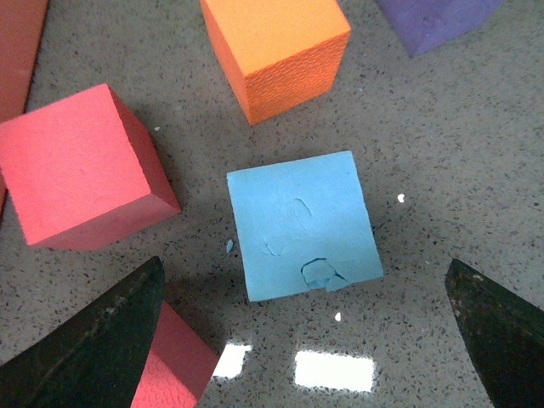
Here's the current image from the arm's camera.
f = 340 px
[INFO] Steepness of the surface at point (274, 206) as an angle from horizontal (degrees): 2
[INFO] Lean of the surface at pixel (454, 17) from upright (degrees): 2
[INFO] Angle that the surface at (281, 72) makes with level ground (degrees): 88
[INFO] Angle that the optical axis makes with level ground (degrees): 78
